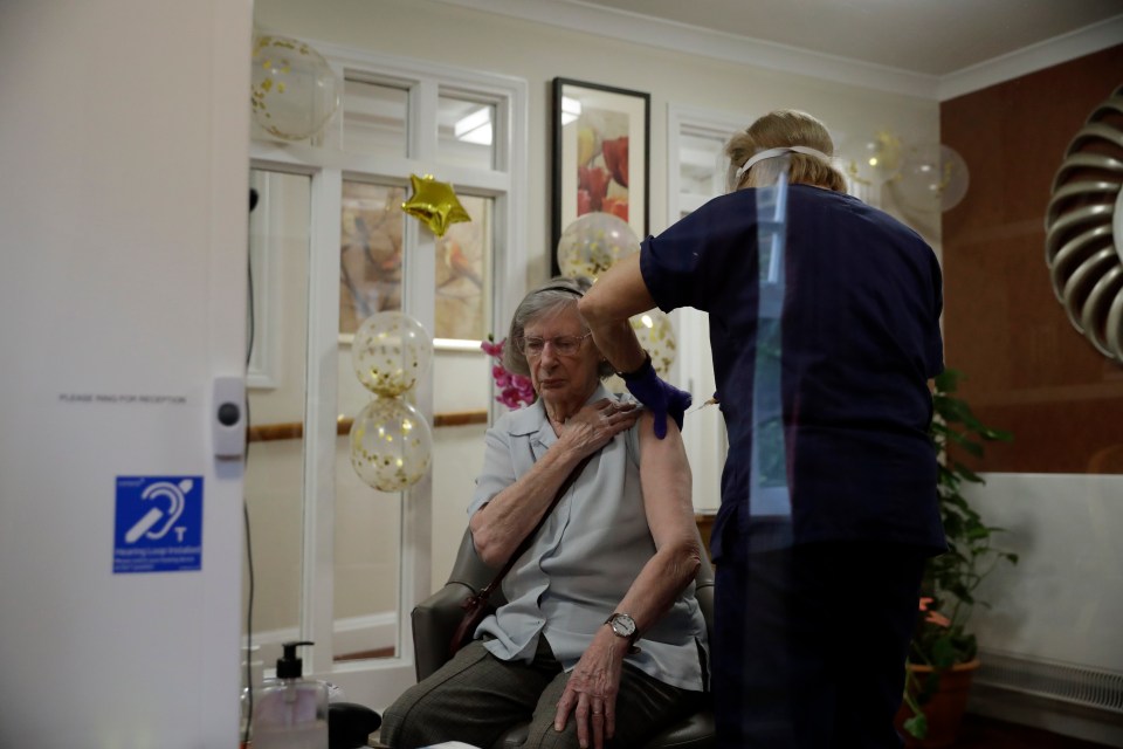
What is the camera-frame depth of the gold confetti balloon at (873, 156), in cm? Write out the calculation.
Opposite edges: (843, 173), (903, 144)
Real span across the line of sight ≈ 20.4 cm
Span in the image = √((903 - 843)² + (173 - 144)²) = 67 px
Focal length ≈ 1040 px
Depth = focal length × real span / span in the image = 1040 × 20.4 / 67 = 316.7 cm
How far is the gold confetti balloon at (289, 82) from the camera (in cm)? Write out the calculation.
Opposite edges: (287, 37), (287, 143)
Real span across the line of sight ≈ 25.9 cm
Span in the image = 143 - 37 = 106 px
Depth = focal length × real span / span in the image = 1040 × 25.9 / 106 = 254.1 cm
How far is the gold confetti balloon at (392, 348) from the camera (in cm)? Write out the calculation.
Opposite edges: (392, 310), (392, 397)
Real span across the line of sight ≈ 21.9 cm
Span in the image = 397 - 310 = 87 px
Depth = focal length × real span / span in the image = 1040 × 21.9 / 87 = 261.8 cm
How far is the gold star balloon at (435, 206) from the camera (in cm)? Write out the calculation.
Opposite edges: (411, 174), (470, 221)
Real span across the line of sight ≈ 20.9 cm
Span in the image = √((470 - 411)² + (221 - 174)²) = 75 px
Depth = focal length × real span / span in the image = 1040 × 20.9 / 75 = 289.8 cm
